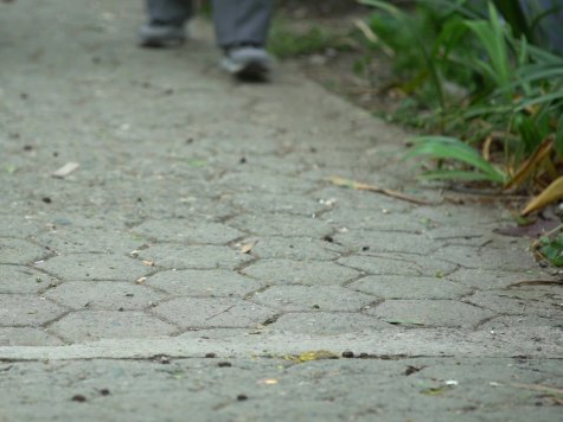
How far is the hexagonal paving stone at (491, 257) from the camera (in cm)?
683.2
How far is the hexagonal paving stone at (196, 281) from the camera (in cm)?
625.4
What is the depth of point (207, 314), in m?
5.84
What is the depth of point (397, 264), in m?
6.66
